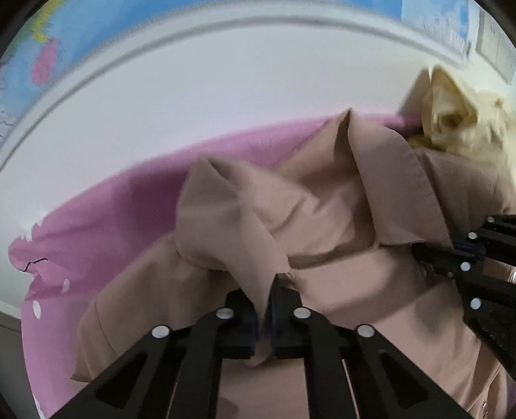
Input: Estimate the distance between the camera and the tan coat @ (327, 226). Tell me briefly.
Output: It's 6.1 inches away.
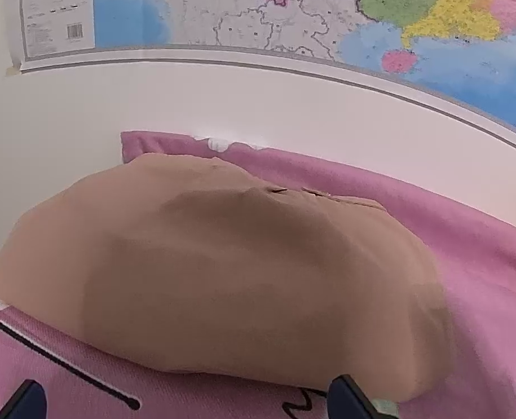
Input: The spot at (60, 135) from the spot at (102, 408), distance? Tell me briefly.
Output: Straight line: 17.1 inches.
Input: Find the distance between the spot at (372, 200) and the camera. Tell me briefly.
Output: I'd say 14.4 inches.
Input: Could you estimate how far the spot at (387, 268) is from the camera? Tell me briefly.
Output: Approximately 8.1 inches.
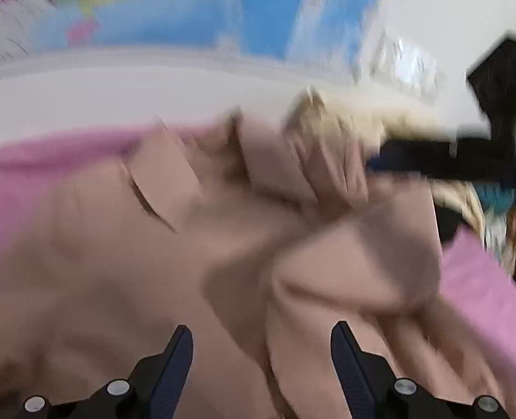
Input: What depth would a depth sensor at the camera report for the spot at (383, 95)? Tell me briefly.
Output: I'd say 21.8 inches.
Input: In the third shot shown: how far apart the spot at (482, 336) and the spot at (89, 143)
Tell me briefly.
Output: I'd say 20.1 inches.
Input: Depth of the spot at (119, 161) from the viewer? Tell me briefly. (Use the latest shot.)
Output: I'd say 10.6 inches.
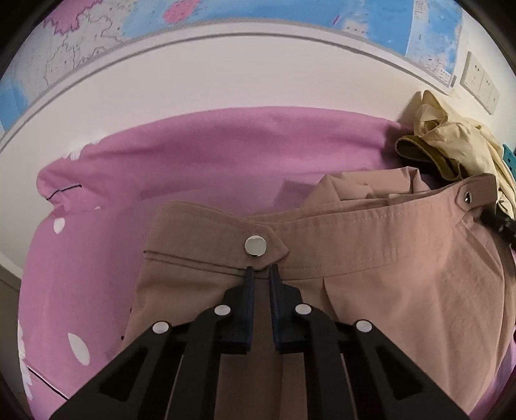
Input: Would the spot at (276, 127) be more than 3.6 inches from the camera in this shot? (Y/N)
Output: Y.
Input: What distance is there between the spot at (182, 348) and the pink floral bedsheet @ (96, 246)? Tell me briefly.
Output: Straight line: 6.4 inches.
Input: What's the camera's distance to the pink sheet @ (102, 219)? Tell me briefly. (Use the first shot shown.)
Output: 6.0 inches from the camera.
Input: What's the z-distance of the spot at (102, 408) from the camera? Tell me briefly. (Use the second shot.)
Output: The camera is 5.8 inches from the spot at (102, 408).
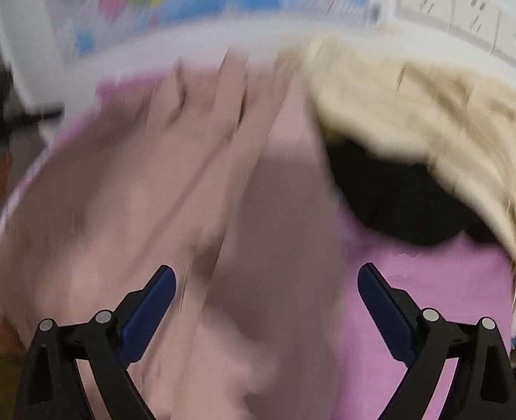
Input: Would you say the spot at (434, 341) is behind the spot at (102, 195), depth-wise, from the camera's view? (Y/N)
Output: N.
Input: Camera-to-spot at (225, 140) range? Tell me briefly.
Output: I'd estimate 11.7 inches.
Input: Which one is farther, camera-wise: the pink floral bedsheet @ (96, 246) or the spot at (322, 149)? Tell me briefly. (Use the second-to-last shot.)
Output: I'd go with the spot at (322, 149).
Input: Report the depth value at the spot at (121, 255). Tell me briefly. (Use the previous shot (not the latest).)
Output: Depth: 5.9 inches.
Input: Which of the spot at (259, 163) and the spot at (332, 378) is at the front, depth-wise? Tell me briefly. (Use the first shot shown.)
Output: The spot at (332, 378) is closest.
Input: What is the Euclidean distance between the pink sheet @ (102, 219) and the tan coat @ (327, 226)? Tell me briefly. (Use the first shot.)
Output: Looks like 7.8 inches.
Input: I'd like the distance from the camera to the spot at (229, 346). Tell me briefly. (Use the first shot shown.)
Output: 2.4 inches, roughly.
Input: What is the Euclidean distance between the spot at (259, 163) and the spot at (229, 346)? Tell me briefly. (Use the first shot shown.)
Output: It comes to 5.2 inches.
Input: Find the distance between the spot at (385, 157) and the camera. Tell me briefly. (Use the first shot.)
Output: Estimated at 6.0 inches.
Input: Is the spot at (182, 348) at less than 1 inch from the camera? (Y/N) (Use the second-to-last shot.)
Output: N.
